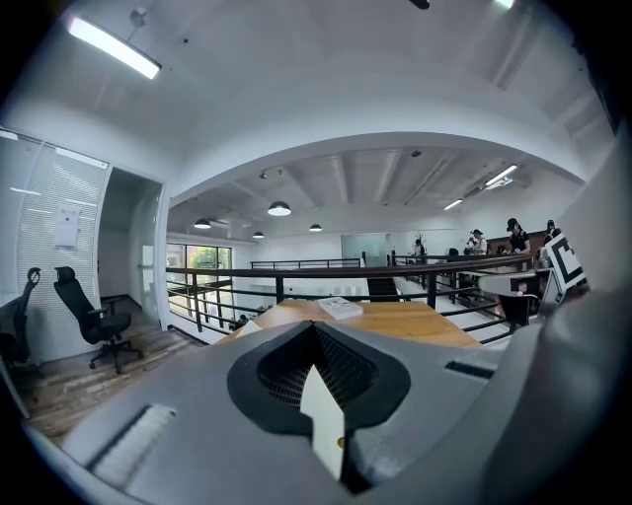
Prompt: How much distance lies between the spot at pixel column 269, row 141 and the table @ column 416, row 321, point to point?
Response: Around 1.97 m.

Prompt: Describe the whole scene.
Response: A fisheye view looks out over a bright, white-walled office space with dark railings, hanging lamps and a wooden tabletop holding a white object. Black office chairs stand by a glass partition on the left, and a few people are visible in the background on the right. A large grey device with a black recessed part and a pale, pointed piece fills the foreground.

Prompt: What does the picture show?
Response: It shows a wide-angle view of an indoor office area with railings, a wooden tabletop, office chairs and people in the distance, seen from behind a grey device.

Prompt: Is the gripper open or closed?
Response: It's hard to tell, because the gripper's jaws can't be clearly made out in this view.

